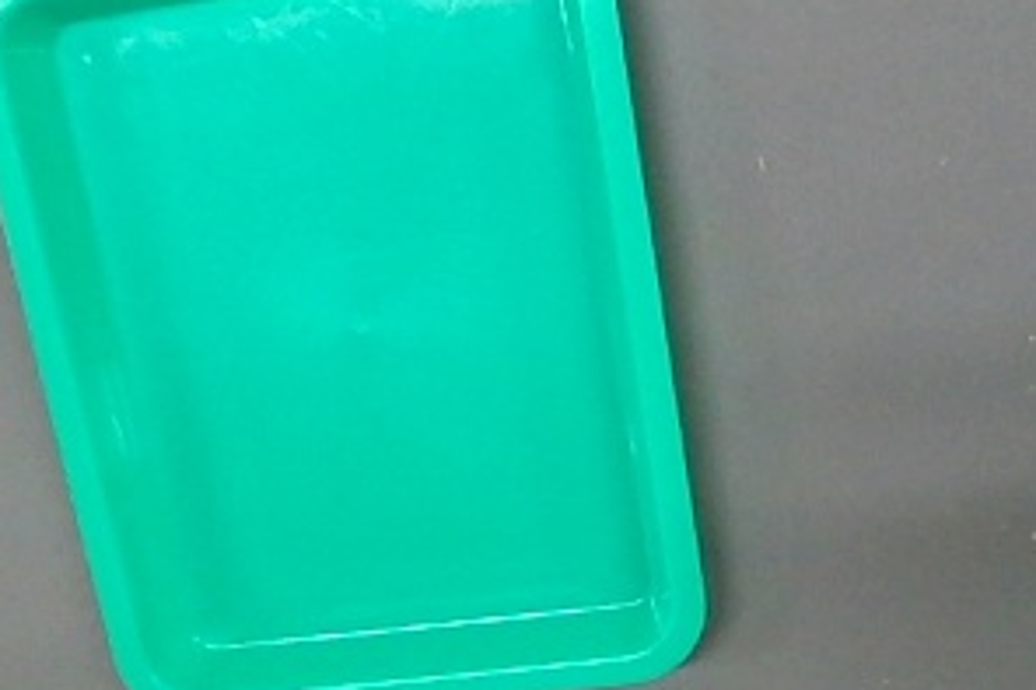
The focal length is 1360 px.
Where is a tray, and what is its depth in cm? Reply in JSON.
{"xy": [316, 155], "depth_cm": 56.8}
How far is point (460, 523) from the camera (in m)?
0.60
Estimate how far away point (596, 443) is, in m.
0.58
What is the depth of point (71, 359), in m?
0.57
